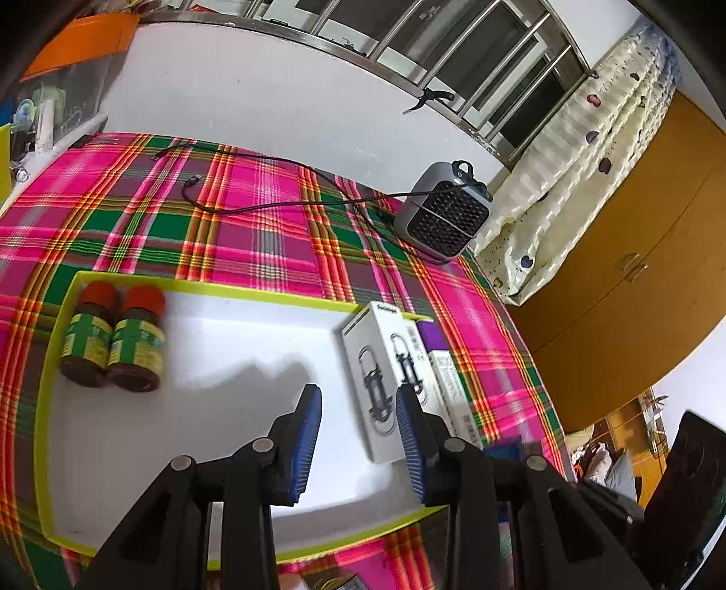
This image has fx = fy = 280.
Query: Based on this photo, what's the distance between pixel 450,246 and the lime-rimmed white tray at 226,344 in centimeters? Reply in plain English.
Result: It's about 33.2 centimetres.
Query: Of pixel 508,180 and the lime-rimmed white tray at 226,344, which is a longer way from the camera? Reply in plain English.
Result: Pixel 508,180 sits farther back.
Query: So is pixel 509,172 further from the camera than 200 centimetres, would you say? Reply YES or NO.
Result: NO
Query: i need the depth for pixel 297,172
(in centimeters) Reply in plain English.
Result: I'd estimate 36.9 centimetres.
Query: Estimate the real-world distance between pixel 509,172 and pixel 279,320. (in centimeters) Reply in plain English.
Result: 87.2 centimetres or so.
